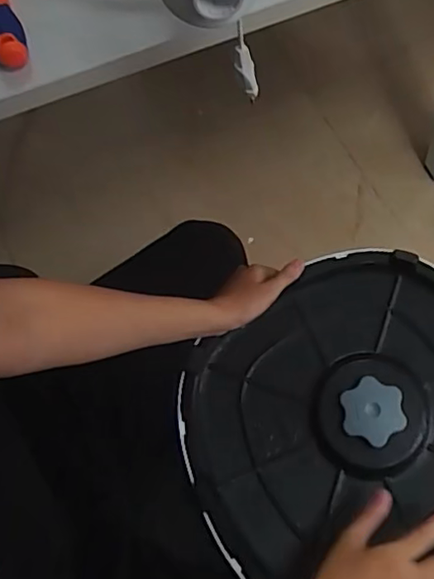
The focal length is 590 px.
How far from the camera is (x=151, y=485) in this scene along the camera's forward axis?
2.172ft

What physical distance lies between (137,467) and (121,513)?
0.167ft

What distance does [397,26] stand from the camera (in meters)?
1.29

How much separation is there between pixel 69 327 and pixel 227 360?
253 mm

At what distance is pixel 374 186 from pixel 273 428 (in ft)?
2.69

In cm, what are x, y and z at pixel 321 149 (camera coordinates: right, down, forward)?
(25.1, -33.5, 136.6)

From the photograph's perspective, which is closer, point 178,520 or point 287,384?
point 178,520

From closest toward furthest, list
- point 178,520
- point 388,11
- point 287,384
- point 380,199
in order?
1. point 178,520
2. point 287,384
3. point 388,11
4. point 380,199

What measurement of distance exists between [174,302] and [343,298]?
228mm

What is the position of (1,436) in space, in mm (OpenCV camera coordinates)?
(-191, 129, 554)

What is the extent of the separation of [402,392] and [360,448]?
0.08 m

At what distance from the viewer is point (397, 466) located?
2.242ft

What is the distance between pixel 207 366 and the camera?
0.74 meters

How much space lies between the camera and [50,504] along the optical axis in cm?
57.8

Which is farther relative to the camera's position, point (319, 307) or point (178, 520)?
point (319, 307)

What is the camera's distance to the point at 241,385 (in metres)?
0.74

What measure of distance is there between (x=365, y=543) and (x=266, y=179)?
975mm

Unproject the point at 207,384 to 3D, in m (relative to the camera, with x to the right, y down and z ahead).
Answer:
(-0.010, 0.115, 0.737)

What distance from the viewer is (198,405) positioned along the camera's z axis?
2.387 feet

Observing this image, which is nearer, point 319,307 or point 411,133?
point 319,307

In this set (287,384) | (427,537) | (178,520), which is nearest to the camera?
(427,537)

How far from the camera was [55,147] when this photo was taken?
1.43 meters

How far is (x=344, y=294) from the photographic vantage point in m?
0.75
